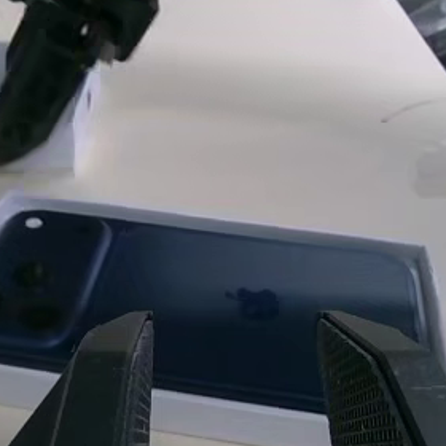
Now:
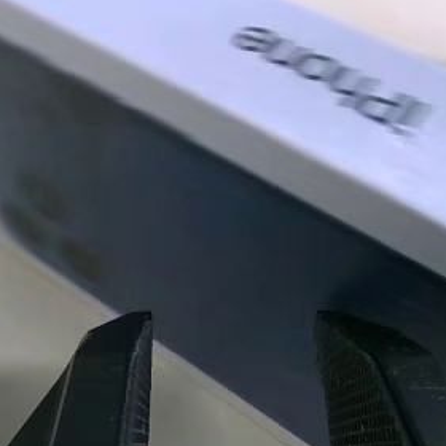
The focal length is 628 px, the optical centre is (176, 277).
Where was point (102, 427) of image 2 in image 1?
on the gripper
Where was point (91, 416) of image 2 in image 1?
on the gripper
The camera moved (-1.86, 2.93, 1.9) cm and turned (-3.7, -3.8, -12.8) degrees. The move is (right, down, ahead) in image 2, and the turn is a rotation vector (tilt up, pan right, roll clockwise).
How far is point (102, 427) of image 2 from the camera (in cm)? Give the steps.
In image 1: it moves with the camera, so can't triangulate
Depth ≈ 6.6 cm
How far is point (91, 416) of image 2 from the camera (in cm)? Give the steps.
In image 1: it moves with the camera, so can't triangulate
Depth ≈ 6.7 cm
